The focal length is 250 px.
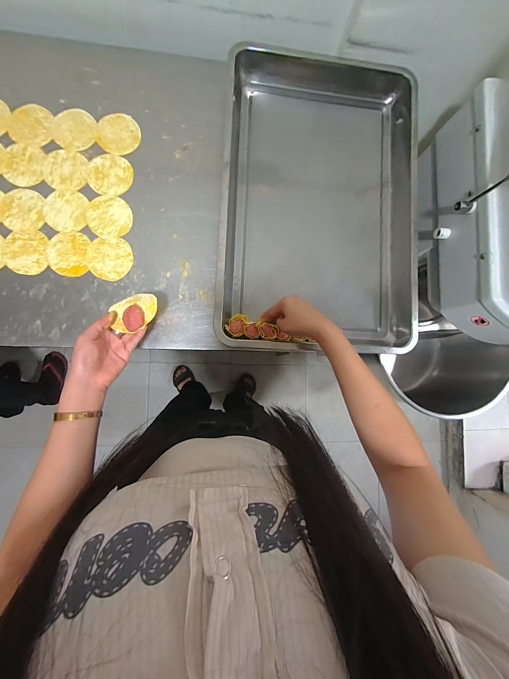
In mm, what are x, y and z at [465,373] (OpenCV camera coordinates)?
(806, 130, 964)

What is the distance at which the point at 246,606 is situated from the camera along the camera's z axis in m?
0.132

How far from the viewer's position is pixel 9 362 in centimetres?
117.3

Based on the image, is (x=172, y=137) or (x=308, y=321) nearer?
(x=308, y=321)

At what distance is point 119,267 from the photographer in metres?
0.478

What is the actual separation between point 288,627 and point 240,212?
55.9 cm

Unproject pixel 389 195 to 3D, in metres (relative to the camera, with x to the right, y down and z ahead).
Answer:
(0.292, -0.311, 0.546)

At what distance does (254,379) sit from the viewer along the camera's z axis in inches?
50.61

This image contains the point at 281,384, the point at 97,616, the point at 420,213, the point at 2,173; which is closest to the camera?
the point at 97,616

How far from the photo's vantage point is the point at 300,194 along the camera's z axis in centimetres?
52.5

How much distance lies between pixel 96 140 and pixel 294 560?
0.697 metres

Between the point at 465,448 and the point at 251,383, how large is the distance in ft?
3.573

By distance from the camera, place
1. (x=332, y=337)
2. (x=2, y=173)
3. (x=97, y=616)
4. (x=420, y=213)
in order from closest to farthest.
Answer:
(x=97, y=616)
(x=332, y=337)
(x=2, y=173)
(x=420, y=213)

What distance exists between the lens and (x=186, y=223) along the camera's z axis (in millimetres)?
498

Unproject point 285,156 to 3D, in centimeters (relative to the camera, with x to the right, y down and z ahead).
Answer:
(6.5, -38.8, 53.5)

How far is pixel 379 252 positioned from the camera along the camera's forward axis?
53.3 centimetres

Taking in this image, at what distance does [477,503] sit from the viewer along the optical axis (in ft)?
3.801

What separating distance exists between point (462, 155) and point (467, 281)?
11.07 inches

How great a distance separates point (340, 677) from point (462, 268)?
0.663 metres

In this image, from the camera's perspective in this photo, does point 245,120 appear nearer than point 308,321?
No

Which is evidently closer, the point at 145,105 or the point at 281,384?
the point at 145,105

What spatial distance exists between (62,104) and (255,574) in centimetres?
77.6

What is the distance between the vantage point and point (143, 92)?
1.668 ft
